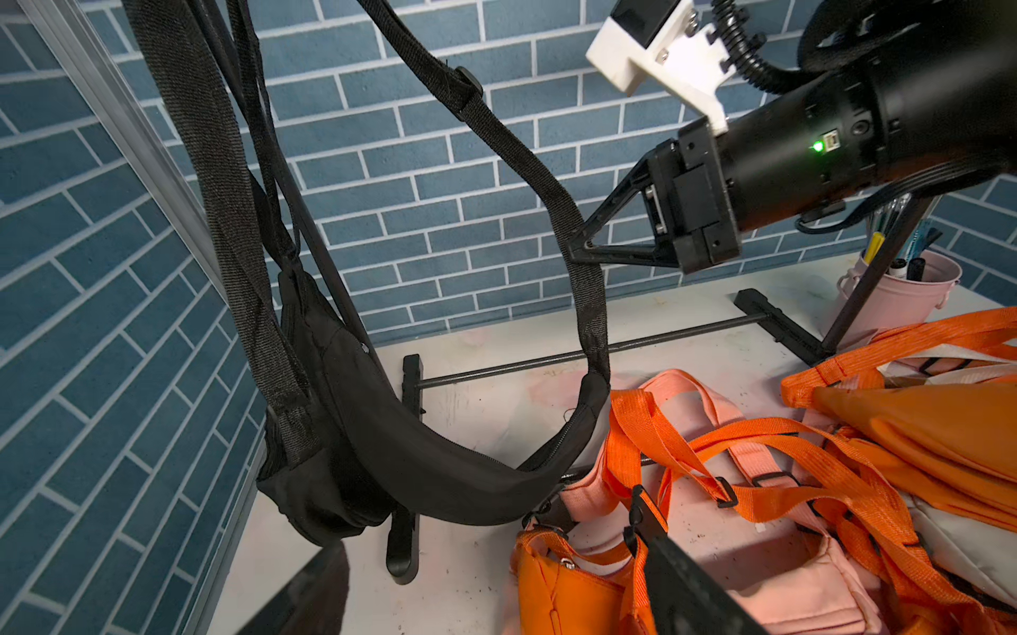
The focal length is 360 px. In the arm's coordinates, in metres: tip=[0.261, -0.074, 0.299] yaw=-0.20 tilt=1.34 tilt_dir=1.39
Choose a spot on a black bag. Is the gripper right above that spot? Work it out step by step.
Black bag: pixel (418, 468)
Spot straight below the gripper: below the image
Gap right in the image ~ -0.059 m
Gap up in the image ~ 0.087 m
Image right, in the arm's axes = (cos(yaw), sin(yaw)) = (cos(-0.20), sin(-0.20)) = (0.980, -0.199)
Image up, in the arm's axes = (-sin(yaw), cos(yaw)) = (0.199, 0.980)
Move = gap right * image right + gap up * image up = -0.059 * (0.980, -0.199) + 0.087 * (0.199, 0.980) = (-0.041, 0.097) m
Goal = tip + move = (0.261, -0.074) + (-0.041, 0.097) = (0.220, 0.023) m
Distance to move = sqrt((-0.041)**2 + 0.097**2) = 0.105 m
Lined up (within 0.02 m)? 0.105 >= 0.02, so no
